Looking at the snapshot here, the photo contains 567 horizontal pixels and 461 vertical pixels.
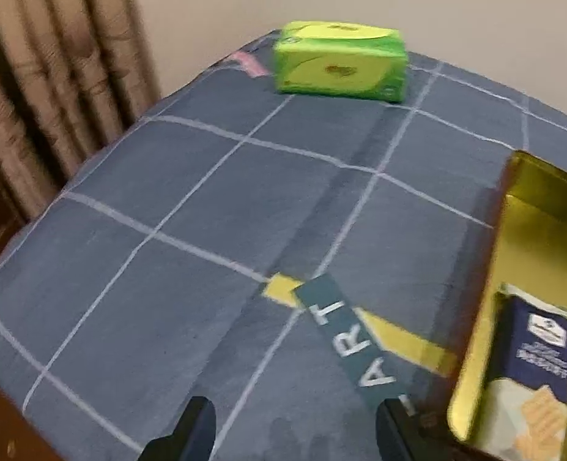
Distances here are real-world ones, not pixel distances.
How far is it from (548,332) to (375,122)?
9.55 inches

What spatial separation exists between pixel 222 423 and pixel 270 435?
0.026m

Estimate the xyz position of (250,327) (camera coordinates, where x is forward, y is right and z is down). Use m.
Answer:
(0.210, -0.019, 0.055)

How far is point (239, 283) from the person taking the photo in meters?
0.231

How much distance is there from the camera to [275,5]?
53.9cm

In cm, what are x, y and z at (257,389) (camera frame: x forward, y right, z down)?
(18.5, -1.4, 8.3)

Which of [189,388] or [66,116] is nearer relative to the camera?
[189,388]

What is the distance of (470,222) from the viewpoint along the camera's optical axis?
0.861 ft

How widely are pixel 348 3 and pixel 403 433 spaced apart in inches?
22.26

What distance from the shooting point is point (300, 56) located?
0.352 meters

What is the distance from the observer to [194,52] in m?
0.689

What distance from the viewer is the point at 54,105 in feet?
1.986

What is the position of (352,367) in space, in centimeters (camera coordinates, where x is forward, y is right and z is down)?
(19.2, 3.7, 7.3)

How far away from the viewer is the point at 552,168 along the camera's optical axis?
9.57 inches

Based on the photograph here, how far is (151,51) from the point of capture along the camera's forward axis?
2.406 ft

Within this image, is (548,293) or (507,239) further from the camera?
(507,239)

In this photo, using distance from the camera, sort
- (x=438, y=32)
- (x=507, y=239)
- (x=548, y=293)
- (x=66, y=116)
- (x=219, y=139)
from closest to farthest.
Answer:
(x=548, y=293), (x=507, y=239), (x=219, y=139), (x=438, y=32), (x=66, y=116)

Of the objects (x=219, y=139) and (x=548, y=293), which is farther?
(x=219, y=139)

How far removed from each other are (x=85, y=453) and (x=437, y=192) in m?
0.305

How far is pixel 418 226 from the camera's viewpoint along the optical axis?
10.17 inches

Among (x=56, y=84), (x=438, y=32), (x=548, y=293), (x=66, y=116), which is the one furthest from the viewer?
(x=66, y=116)

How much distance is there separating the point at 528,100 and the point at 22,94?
2.669 ft

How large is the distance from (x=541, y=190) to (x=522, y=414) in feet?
0.632
